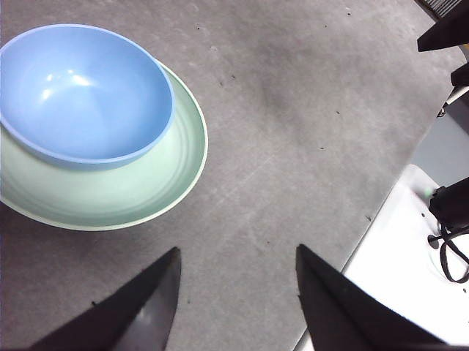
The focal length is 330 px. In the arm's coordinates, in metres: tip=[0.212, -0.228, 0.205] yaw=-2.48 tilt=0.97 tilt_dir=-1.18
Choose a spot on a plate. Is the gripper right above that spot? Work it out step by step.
Plate: at (125, 193)
Spot straight below the gripper: (159, 326)
Error right in the image ≈ -0.047 m
Error up in the image ≈ 0.100 m
Image right, in the arm's axes = (cos(yaw), sin(yaw)) = (cos(-2.48), sin(-2.48)) = (-0.789, -0.614)
Image up, in the arm's axes = (-sin(yaw), cos(yaw)) = (0.614, -0.789)
Move = error right * image right + error up * image up = -0.047 * (-0.789, -0.614) + 0.100 * (0.614, -0.789) = (0.098, -0.050) m
Target = tip + move = (0.212, -0.228) + (0.098, -0.050) = (0.310, -0.278) m
Distance to move = sqrt(0.098^2 + (-0.050)^2) = 0.110 m
Lined up (within 0.02 m)? 0.110 >= 0.02, so no
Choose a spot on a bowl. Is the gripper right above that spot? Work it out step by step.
Bowl: at (81, 91)
Spot straight below the gripper: (159, 326)
Error right in the image ≈ -0.100 m
Error up in the image ≈ 0.184 m
Image right, in the arm's axes = (cos(yaw), sin(yaw)) = (cos(-2.48), sin(-2.48)) = (-0.789, -0.614)
Image up, in the arm's axes = (-sin(yaw), cos(yaw)) = (0.614, -0.789)
Move = error right * image right + error up * image up = -0.100 * (-0.789, -0.614) + 0.184 * (0.614, -0.789) = (0.192, -0.084) m
Target = tip + move = (0.212, -0.228) + (0.192, -0.084) = (0.404, -0.312) m
Distance to move = sqrt(0.192^2 + (-0.084)^2) = 0.210 m
Lined up (within 0.02 m)? 0.210 >= 0.02, so no
